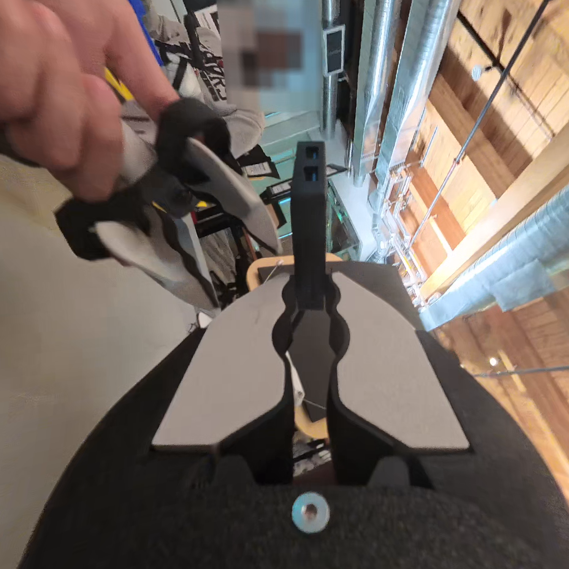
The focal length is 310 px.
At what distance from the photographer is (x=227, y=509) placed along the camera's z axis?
0.05 meters

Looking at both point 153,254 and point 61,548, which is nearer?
point 61,548

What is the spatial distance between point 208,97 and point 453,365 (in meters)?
1.42

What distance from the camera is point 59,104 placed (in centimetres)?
14.9

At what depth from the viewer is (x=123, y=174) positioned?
0.19 m

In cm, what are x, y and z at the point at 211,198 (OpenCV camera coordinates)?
(-4.4, -5.3, 20.3)

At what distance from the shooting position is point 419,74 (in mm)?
3124

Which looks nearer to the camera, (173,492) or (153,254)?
(173,492)

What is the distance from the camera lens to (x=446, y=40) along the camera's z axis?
2.90m

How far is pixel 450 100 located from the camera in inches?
138.10

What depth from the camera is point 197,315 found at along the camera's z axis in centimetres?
58.6

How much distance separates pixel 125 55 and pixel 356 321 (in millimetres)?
199

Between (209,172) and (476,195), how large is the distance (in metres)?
4.46

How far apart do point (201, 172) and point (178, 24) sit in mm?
1502

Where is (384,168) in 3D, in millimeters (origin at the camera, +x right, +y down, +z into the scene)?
(1555, -1744, 4621)

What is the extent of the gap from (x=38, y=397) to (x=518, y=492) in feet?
0.87

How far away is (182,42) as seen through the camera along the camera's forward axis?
3.854 ft

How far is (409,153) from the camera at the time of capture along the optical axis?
15.722 feet

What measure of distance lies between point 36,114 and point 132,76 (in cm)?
7.0

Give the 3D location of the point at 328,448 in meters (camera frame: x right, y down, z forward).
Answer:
(0.385, 1.391, 2.480)
